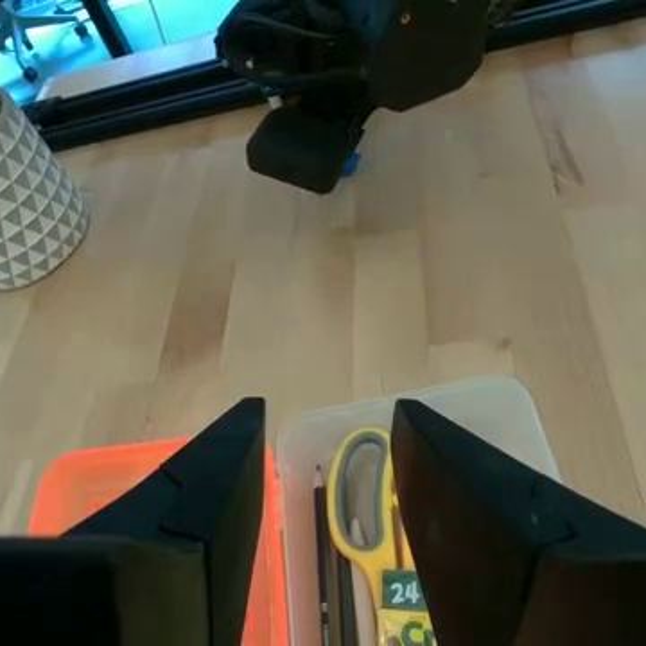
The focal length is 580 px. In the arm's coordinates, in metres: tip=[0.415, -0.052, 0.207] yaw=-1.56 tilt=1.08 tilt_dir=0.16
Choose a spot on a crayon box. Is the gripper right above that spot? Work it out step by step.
Crayon box: at (404, 609)
Going straight down, the gripper lands: below the image
Offset right in the image ≈ -0.005 m
Offset up in the image ≈ 0.011 m
Image right, in the arm's axes = (cos(yaw), sin(yaw)) = (cos(-1.56), sin(-1.56)) = (0.011, -1.000)
Image up, in the arm's axes = (-sin(yaw), cos(yaw)) = (1.000, 0.011)
Move = offset right × image right + offset up × image up = -0.005 × (0.011, -1.000) + 0.011 × (1.000, 0.011) = (0.011, 0.005) m
New position = tip + move = (0.415, -0.052) + (0.011, 0.005) = (0.426, -0.047) m
Length of the move = √(0.011² + 0.005²) = 0.012 m
Lined up (within 0.02 m)? 0.012 < 0.02, so yes
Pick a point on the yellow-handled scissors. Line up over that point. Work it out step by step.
Yellow-handled scissors: at (361, 494)
Going straight down, the gripper lands: below the image
Offset right in the image ≈ -0.022 m
Offset up in the image ≈ 0.077 m
Image right, in the arm's axes = (cos(yaw), sin(yaw)) = (cos(-1.56), sin(-1.56)) = (0.011, -1.000)
Image up, in the arm's axes = (-sin(yaw), cos(yaw)) = (1.000, 0.011)
Move = offset right × image right + offset up × image up = -0.022 × (0.011, -1.000) + 0.077 × (1.000, 0.011) = (0.077, 0.023) m
New position = tip + move = (0.415, -0.052) + (0.077, 0.023) = (0.492, -0.029) m
Length of the move = √(0.077² + 0.023²) = 0.080 m
Lined up before moving (within 0.02 m)? 0.080 ≥ 0.02, so no
